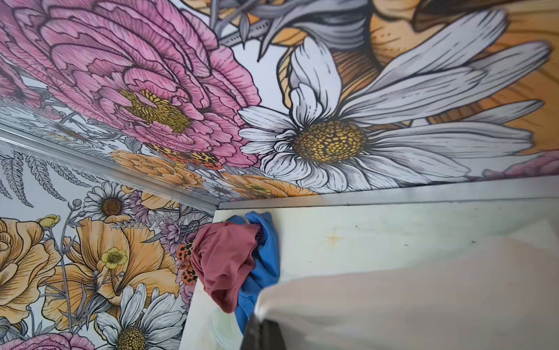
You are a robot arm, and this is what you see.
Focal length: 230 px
The spot at [43, 43] vs the spot at [216, 294], which is nearer the lens?
=> spot at [43, 43]
I'm wondering how far the spot at [85, 265] is from the spot at [81, 90]. (in m) Number only.
=> 0.533
Seen from the camera, which is farther off, the spot at [17, 141] or the spot at [438, 68]?
=> spot at [17, 141]
Find the distance between the spot at [106, 236] and the camera. (in m) Number only.
=> 0.634
Now determine: the spot at [85, 265] or the spot at [81, 90], which is farther from the camera?
=> spot at [85, 265]
